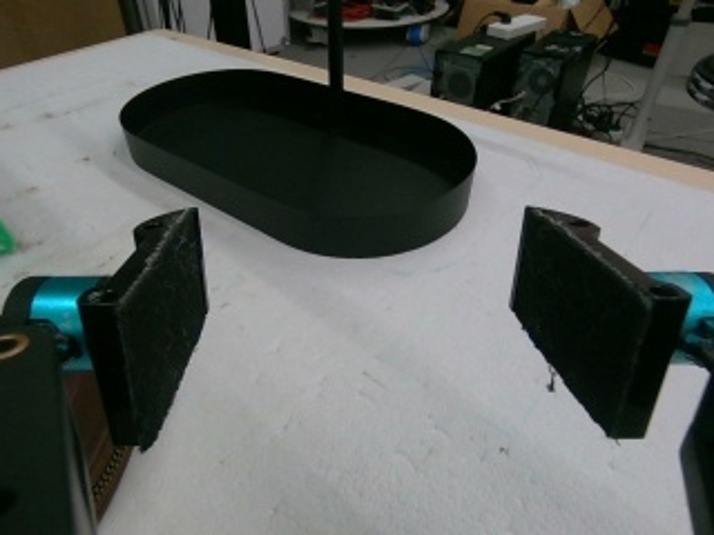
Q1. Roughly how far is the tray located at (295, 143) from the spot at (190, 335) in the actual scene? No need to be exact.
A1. 31 cm

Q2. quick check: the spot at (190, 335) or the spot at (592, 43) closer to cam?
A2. the spot at (190, 335)

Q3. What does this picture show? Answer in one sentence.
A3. A robot gripper's two black-padded jaws are open over a white work surface, with an empty black oval tray ahead and computer equipment and cables on the floor in the background.

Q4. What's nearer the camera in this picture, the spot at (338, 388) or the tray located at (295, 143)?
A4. the spot at (338, 388)

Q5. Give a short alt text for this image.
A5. Open gripper facing a black oval tray

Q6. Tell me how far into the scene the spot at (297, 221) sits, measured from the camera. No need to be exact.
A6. 27 cm

